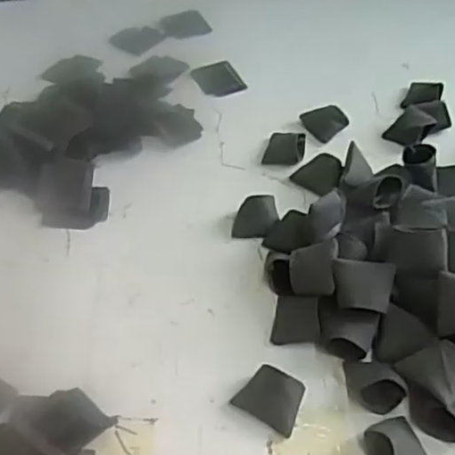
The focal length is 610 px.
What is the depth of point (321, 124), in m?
0.610
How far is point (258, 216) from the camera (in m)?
0.524
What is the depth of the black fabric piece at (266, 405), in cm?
41.8
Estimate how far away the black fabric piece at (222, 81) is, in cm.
67.7
